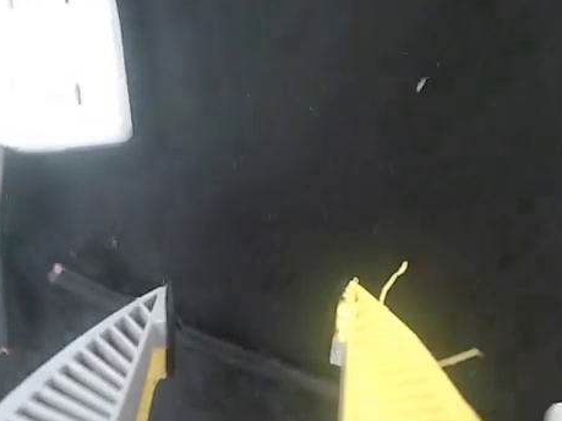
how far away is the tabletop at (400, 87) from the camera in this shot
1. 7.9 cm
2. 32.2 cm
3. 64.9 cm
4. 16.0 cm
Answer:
4
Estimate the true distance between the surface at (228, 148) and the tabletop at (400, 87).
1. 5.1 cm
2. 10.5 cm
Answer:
1
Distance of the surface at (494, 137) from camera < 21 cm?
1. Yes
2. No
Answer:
1
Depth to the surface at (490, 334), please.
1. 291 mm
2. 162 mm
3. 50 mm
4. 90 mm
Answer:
2
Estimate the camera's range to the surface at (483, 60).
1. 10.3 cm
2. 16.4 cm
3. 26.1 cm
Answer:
2
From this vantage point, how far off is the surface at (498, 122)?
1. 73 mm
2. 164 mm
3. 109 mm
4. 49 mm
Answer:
2
